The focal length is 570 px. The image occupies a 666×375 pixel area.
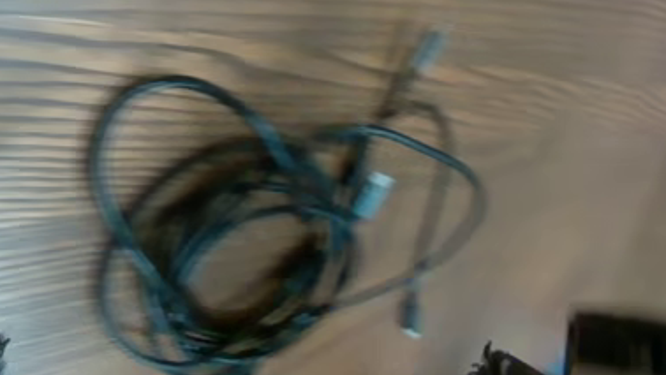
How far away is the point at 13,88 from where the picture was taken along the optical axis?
0.171 meters

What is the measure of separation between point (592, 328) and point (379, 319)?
9.75 inches

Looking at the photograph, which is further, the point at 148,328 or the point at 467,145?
the point at 467,145

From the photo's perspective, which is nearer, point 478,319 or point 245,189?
point 245,189

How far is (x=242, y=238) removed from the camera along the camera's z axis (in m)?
0.283

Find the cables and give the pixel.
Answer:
[261, 217]

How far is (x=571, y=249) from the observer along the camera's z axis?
0.756 m

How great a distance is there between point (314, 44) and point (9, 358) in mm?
188

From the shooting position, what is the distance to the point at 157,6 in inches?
7.84

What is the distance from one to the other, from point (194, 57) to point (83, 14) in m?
0.050

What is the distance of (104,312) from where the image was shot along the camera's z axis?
0.234 metres

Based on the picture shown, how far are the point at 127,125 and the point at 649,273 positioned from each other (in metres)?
0.993

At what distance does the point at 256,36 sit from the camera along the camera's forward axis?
240 millimetres

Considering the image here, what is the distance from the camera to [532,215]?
596mm

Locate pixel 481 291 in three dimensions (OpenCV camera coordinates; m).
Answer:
(0.138, 0.098, 0.572)

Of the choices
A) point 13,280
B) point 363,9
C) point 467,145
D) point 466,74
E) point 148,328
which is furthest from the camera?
point 467,145

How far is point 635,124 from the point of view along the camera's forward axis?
0.741m

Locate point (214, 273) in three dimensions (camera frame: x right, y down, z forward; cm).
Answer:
(-5.9, 4.2, 27.8)
